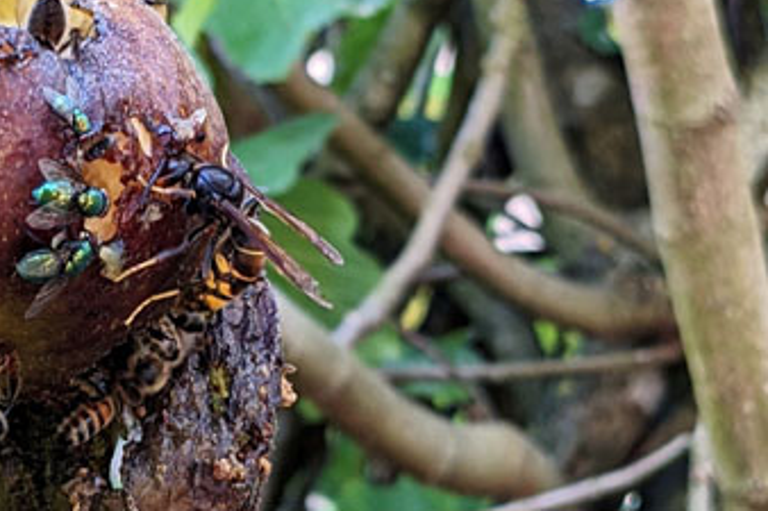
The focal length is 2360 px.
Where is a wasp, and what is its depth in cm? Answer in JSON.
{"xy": [235, 210], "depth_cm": 20.6}
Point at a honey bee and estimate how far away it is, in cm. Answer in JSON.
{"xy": [132, 378], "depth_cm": 21.5}
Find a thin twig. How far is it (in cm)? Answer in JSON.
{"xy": [471, 121], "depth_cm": 46.0}
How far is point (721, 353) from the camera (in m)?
0.332
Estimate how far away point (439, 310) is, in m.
0.563
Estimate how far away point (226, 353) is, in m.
0.220
